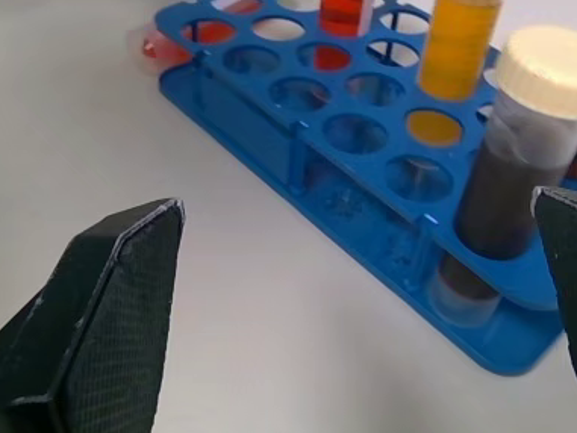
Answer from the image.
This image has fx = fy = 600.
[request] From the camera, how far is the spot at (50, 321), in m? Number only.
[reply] 0.065
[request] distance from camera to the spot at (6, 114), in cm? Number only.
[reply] 31.3
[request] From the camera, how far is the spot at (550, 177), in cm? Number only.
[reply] 18.6
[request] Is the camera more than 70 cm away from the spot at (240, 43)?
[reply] No
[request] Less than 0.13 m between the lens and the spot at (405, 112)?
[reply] No
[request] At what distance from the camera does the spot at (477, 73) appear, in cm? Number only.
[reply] 27.4
